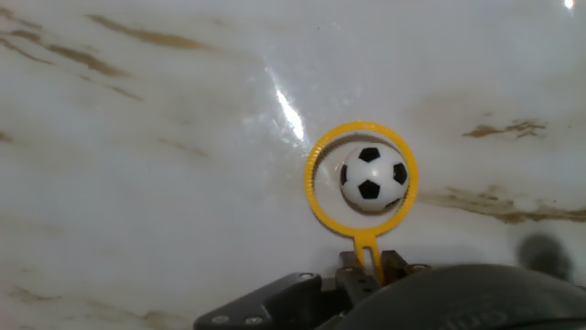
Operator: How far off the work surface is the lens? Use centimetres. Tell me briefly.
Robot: It's 23.5cm up.
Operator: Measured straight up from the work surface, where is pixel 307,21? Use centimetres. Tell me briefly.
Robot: It's 0.0cm up.
